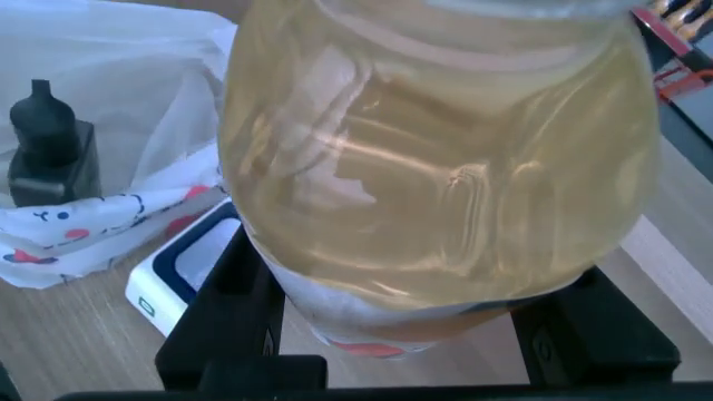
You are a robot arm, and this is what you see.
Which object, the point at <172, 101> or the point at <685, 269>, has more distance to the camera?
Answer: The point at <172, 101>.
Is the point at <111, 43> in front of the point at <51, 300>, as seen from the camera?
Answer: No.
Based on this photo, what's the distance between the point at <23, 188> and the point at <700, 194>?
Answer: About 514 mm.
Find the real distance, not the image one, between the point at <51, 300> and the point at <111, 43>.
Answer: About 233 mm.
